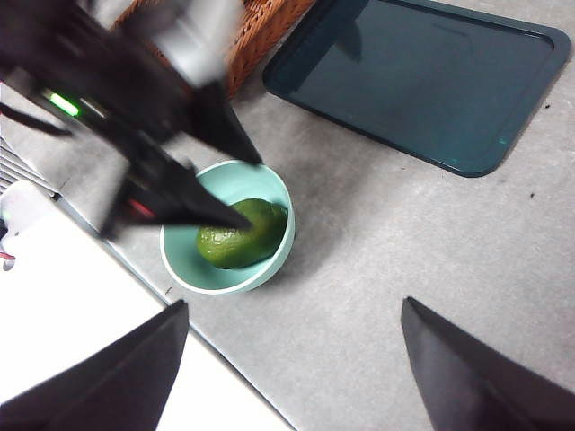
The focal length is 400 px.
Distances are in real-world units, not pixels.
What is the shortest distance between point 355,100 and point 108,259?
30.5 cm

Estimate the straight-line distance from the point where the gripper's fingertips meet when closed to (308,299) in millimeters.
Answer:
226

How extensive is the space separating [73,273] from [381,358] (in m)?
0.331

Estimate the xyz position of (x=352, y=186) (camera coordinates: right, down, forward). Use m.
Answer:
(0.054, -0.026, 0.373)

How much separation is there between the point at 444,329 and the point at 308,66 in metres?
0.393

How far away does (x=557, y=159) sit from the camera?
1.064 ft

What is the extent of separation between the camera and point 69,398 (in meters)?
0.073

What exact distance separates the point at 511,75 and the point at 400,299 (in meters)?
0.223

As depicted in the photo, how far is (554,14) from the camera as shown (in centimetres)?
37.5

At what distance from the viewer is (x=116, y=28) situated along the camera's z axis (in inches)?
8.31

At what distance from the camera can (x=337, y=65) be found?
431 mm

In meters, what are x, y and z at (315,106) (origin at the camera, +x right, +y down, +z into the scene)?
(0.022, -0.111, 0.417)

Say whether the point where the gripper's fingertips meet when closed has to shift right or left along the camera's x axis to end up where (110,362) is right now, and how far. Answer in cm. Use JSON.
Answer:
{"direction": "left", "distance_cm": 4.0}

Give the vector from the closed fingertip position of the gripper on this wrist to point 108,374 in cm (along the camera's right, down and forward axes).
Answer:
(-3.8, 0.2, -4.3)

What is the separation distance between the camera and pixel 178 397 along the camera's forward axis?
346 mm

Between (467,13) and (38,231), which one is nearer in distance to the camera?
(467,13)

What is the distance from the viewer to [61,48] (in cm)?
19.2

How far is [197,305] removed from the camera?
0.378 meters

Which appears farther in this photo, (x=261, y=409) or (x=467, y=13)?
(x=467, y=13)

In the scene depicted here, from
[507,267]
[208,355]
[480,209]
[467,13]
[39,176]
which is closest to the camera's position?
[507,267]

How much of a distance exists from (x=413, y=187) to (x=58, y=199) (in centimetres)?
41.6

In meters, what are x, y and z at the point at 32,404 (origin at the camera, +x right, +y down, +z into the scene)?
(-0.046, 0.033, 0.071)

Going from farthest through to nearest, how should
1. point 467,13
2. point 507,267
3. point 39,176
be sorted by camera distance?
point 39,176
point 467,13
point 507,267

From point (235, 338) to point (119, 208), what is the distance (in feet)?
0.548

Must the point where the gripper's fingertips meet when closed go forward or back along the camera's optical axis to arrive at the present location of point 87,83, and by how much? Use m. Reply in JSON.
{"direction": "forward", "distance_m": 0.076}

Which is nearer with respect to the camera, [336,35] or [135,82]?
[135,82]

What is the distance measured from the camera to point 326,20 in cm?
46.2
